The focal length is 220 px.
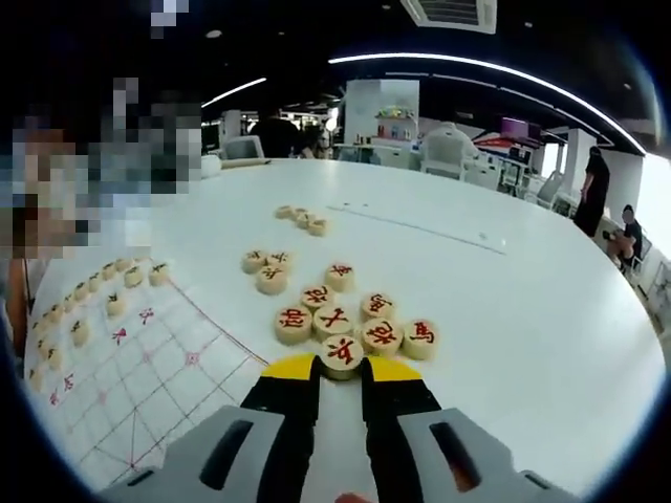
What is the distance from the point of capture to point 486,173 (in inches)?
85.50

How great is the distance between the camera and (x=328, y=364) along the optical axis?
0.348ft

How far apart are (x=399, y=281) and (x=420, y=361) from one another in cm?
8.7

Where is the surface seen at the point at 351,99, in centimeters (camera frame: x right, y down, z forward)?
(25.5, -335.9, 396.2)

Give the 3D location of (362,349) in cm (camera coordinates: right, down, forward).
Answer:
(1.3, 5.5, 11.8)

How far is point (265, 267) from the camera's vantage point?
0.622 feet

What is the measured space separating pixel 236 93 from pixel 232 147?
4.180 m

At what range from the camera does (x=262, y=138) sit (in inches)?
59.47

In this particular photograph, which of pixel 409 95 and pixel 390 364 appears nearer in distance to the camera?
pixel 390 364

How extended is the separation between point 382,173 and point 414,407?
706mm

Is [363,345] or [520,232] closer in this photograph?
[363,345]

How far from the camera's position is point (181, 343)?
0.398 feet

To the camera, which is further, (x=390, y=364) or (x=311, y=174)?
(x=311, y=174)

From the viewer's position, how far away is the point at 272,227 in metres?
0.293

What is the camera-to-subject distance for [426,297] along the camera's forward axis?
7.05 inches

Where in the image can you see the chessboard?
[157, 388]

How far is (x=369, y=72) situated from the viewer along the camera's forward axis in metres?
3.657

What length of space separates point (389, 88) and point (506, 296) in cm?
433.5
